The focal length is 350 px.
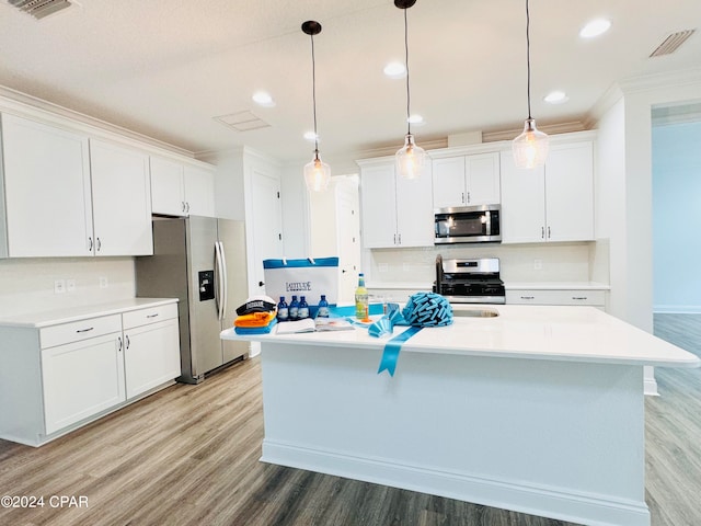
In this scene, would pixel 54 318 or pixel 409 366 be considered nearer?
pixel 409 366

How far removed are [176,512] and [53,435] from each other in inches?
57.8

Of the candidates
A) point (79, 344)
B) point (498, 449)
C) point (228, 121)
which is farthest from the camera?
point (228, 121)

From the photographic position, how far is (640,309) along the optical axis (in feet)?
9.73

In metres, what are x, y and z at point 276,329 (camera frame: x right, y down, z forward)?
(-0.41, 0.36, 1.93)

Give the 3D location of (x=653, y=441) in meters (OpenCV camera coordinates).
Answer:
(1.95, 1.15, 2.27)

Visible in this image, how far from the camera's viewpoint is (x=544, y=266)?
4027 millimetres

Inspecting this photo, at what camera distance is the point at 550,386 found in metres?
1.65

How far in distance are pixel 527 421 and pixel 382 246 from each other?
111 inches

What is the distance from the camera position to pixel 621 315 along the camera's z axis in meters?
3.10

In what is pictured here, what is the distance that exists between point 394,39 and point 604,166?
2.51m

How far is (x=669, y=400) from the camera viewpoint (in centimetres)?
284

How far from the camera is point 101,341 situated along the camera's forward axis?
281 centimetres

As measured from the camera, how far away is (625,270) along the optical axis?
3018 millimetres

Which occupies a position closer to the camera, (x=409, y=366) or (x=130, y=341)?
(x=409, y=366)

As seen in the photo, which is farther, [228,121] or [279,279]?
[228,121]

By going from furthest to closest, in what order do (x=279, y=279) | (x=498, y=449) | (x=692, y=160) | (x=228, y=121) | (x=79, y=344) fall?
(x=692, y=160), (x=228, y=121), (x=79, y=344), (x=279, y=279), (x=498, y=449)

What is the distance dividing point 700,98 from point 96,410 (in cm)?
541

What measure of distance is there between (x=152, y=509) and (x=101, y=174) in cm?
270

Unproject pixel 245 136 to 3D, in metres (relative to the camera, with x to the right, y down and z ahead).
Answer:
(-1.17, -1.41, 3.93)

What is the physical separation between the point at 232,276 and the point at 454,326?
2869mm

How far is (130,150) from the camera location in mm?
3389

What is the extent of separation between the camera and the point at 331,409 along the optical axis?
2039 millimetres
